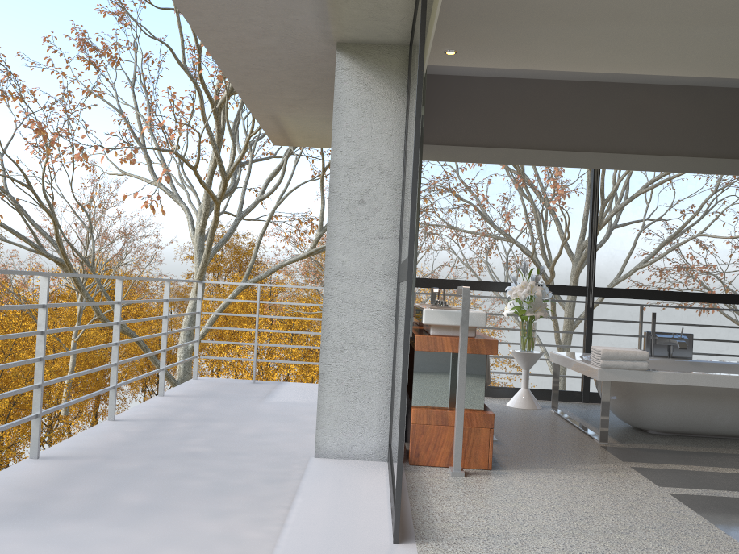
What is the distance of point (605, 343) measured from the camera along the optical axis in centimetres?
804

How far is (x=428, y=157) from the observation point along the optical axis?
6713 millimetres

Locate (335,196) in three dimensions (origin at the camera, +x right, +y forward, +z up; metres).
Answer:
(-0.19, 3.97, 0.45)

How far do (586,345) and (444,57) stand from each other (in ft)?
9.71

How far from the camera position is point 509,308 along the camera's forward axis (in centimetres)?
627

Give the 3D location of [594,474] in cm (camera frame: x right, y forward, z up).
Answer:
(123, 393, -108)

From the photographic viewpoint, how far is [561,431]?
5186 millimetres

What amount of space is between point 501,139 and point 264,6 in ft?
12.0

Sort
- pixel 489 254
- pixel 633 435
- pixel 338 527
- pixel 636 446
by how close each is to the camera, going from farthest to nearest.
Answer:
pixel 489 254 → pixel 633 435 → pixel 636 446 → pixel 338 527

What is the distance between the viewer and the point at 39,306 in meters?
3.54

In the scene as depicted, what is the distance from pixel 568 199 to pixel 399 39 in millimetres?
5001

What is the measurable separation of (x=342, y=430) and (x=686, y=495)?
5.85ft

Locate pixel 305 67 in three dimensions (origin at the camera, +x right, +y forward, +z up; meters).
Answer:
(-0.40, 4.47, 1.31)

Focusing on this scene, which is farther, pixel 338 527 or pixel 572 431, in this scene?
pixel 572 431

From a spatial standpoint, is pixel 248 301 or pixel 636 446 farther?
pixel 248 301

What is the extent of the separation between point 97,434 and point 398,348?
215 cm

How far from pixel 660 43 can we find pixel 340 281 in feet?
9.81

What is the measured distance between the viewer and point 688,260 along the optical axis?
8.25 m

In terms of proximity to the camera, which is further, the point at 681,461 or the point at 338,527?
the point at 681,461

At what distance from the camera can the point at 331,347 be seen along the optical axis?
3955mm

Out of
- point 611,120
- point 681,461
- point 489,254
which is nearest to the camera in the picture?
point 681,461

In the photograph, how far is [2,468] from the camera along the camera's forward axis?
136ft

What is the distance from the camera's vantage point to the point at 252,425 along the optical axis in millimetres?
4750
